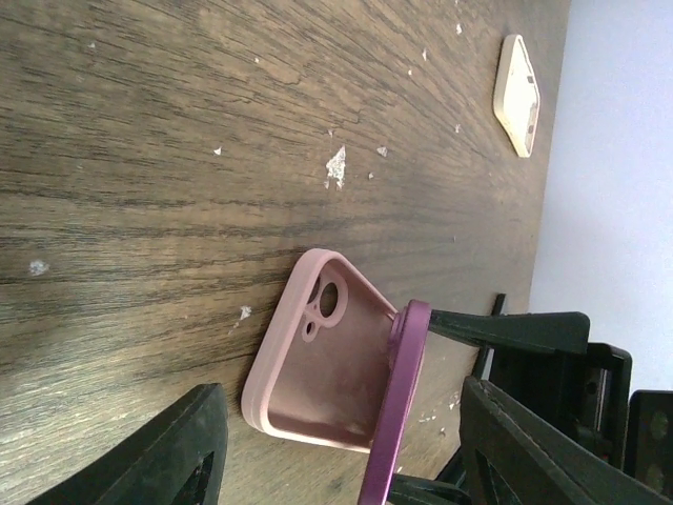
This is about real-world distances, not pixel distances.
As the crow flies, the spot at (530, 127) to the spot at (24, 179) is 20.4 inches.
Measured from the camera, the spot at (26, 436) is 3.8 inches away.
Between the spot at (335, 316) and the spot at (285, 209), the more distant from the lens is the spot at (335, 316).
